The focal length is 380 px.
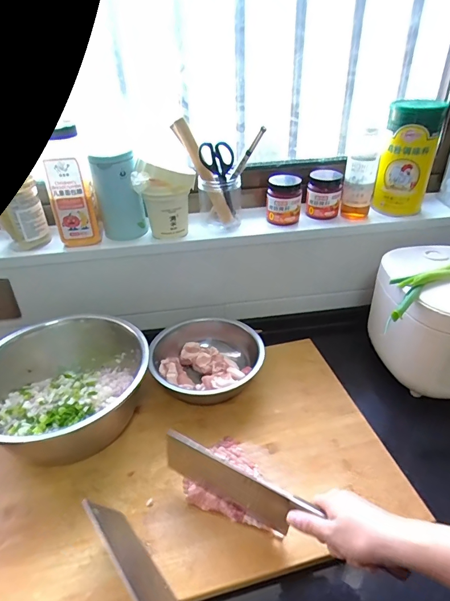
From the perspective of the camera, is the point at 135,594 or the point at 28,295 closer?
the point at 135,594

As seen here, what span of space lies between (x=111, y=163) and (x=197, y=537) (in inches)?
23.21

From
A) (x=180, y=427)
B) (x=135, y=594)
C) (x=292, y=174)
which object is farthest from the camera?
(x=292, y=174)

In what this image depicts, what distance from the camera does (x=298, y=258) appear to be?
77.0 centimetres

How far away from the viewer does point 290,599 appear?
43.2 cm

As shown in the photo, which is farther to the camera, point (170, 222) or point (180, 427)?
point (170, 222)

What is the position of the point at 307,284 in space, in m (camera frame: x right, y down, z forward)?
(0.179, -0.034, 0.812)

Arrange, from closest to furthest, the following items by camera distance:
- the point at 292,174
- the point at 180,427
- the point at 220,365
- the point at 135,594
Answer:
the point at 135,594 < the point at 180,427 < the point at 220,365 < the point at 292,174

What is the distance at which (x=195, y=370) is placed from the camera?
2.353 ft

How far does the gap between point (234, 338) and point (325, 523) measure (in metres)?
0.389

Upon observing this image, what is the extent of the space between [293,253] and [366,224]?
0.153 metres

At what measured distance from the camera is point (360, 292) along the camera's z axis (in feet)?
2.728

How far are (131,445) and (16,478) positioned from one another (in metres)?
0.167

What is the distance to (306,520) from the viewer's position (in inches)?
15.71

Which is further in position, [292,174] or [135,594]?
[292,174]

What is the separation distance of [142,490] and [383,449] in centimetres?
36.0

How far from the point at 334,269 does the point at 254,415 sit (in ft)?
1.159

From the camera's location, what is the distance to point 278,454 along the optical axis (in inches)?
22.43

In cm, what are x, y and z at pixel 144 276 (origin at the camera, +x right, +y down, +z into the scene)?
(-16.2, -4.8, 76.0)

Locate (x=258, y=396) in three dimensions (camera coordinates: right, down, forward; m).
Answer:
(0.060, 0.170, 0.668)

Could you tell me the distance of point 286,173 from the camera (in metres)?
0.783

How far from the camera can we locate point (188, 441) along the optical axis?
18.61 inches

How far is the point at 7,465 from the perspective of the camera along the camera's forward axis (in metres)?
0.566
